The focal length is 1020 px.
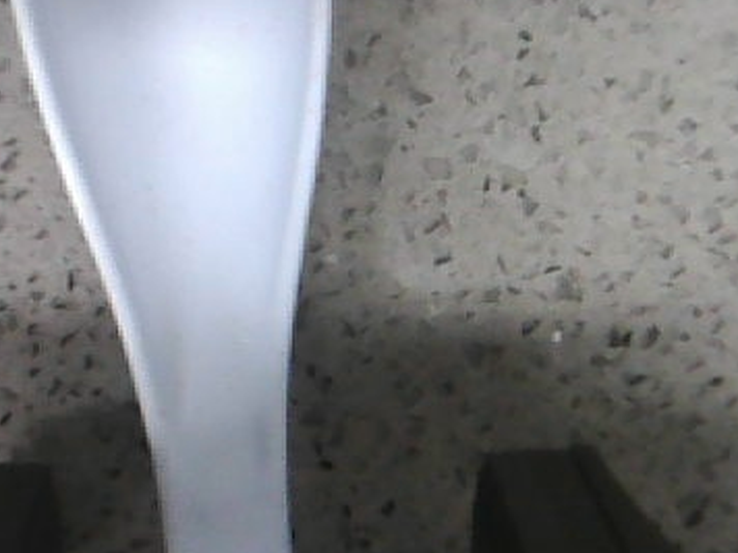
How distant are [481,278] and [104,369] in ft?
0.17

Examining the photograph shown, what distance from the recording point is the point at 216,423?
0.406 ft

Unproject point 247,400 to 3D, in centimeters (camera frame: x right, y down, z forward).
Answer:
(-1.5, 1.5, 12.5)

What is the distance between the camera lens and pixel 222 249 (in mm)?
124

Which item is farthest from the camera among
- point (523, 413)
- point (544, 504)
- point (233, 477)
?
point (523, 413)

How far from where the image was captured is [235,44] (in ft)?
0.40

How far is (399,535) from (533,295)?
3.8 centimetres

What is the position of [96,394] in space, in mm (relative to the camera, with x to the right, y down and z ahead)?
(-36, 16, 133)

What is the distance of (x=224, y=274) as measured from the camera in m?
0.12

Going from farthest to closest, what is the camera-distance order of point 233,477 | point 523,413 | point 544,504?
point 523,413 > point 233,477 > point 544,504

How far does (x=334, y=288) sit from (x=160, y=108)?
35 millimetres

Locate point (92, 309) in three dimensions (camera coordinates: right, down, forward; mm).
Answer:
(-37, 4, 133)

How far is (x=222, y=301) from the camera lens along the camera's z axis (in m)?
0.12

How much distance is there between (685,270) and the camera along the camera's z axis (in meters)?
0.15

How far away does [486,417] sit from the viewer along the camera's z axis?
14.3 cm

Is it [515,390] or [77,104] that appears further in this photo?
[515,390]

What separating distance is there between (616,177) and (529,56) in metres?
0.02

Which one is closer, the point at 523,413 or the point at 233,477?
the point at 233,477

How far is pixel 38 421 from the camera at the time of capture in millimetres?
132

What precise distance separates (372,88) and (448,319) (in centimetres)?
3.3

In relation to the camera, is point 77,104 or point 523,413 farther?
point 523,413

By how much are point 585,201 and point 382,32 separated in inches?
1.43

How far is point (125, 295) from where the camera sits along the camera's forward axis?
0.12 metres
